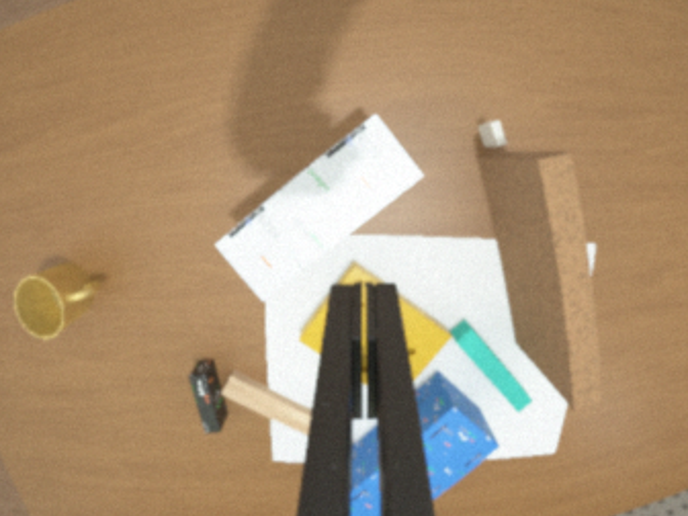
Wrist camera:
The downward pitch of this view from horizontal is 78 degrees.
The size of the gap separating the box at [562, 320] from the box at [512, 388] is 2.9cm.
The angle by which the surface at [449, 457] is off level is 0 degrees.
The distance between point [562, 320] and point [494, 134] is 21.0cm.
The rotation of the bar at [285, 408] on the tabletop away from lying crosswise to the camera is 29 degrees.
